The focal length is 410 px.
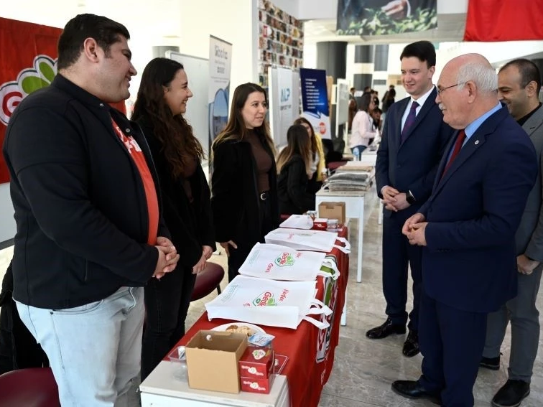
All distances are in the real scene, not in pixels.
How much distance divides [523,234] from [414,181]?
1.91 ft

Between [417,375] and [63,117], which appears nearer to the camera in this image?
[63,117]

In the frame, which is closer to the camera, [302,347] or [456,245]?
[302,347]

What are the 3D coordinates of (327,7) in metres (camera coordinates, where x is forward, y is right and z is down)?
(5.94, 0.82, -2.84)

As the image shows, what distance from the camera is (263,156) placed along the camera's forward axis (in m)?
2.39

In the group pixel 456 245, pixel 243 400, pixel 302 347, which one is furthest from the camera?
pixel 456 245

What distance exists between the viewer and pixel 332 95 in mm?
8941

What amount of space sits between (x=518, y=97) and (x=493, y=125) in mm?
546

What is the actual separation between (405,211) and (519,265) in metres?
0.62

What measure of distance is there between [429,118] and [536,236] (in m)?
0.76

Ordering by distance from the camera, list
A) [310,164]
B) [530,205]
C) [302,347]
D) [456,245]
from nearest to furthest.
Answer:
[302,347] < [456,245] < [530,205] < [310,164]

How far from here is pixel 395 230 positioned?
2329mm

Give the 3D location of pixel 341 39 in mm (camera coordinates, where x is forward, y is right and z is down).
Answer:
(10231, 1749, -4101)

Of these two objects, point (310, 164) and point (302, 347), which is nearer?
point (302, 347)

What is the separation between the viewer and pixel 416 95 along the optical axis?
2177mm

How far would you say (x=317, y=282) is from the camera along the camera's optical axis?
1.55m

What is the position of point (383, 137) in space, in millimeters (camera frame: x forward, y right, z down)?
(2452, 674, -396)

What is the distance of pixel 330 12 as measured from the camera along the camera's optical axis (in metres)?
5.91

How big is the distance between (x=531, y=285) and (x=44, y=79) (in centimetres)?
256

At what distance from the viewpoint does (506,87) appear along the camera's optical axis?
71.0 inches

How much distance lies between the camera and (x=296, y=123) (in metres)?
3.72

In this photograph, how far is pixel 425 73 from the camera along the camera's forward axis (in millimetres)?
2146

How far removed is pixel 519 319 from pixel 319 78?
4.59m
